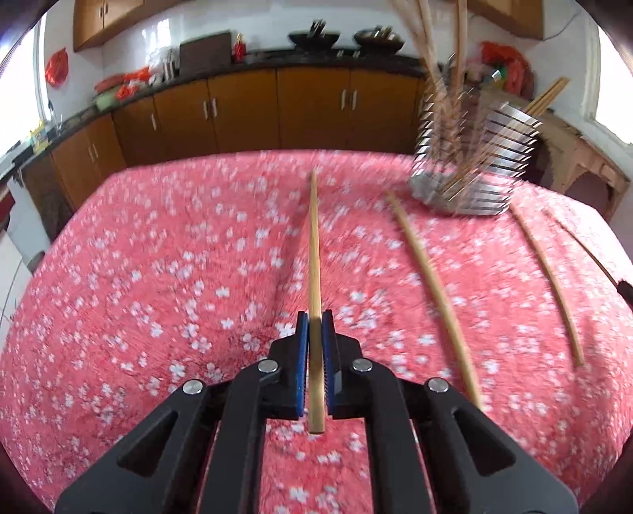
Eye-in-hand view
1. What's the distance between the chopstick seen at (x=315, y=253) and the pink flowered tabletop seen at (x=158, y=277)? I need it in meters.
0.132 meters
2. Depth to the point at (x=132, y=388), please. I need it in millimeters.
108 millimeters
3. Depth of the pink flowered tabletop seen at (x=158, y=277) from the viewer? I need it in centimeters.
17.3 centimeters
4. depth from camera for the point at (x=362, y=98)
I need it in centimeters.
108.9 centimeters
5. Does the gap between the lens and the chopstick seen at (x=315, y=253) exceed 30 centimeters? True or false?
False
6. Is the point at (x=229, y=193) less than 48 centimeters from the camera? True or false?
True
